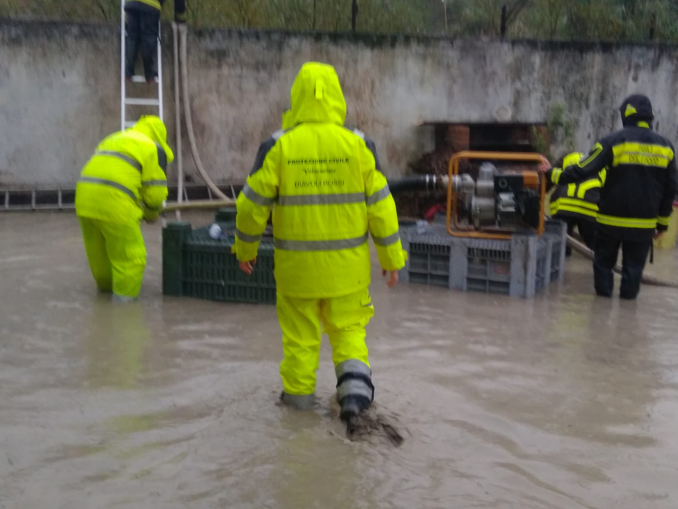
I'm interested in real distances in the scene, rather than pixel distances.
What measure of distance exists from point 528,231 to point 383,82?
16.8 ft

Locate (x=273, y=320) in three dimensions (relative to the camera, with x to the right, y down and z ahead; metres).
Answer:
(-0.45, 0.46, 4.91)

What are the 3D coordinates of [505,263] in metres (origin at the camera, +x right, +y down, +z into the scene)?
(1.37, 0.07, 5.81)

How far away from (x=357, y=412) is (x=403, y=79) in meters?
7.87

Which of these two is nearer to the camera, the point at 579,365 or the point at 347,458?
the point at 347,458

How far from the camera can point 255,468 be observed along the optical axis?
2.79m

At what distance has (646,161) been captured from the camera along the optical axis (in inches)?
223

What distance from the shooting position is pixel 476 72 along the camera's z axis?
1037cm

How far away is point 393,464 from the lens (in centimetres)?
286

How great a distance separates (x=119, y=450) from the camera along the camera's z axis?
2918 millimetres

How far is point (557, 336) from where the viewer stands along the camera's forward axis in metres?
4.77

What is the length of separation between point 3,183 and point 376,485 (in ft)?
27.7

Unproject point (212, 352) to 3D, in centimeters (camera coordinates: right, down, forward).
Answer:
(-76, 59, 423)

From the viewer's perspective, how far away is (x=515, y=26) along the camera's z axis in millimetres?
12477

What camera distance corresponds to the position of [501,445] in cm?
307

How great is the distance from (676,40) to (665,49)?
1.66 meters

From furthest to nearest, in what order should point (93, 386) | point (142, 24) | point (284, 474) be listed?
point (142, 24) > point (93, 386) > point (284, 474)

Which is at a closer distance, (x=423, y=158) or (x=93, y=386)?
(x=93, y=386)

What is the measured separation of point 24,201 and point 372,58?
523 centimetres

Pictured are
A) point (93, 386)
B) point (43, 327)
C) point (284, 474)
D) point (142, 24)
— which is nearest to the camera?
point (284, 474)

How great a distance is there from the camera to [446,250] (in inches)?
236

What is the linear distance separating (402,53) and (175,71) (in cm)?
324

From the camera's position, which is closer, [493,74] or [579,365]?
[579,365]
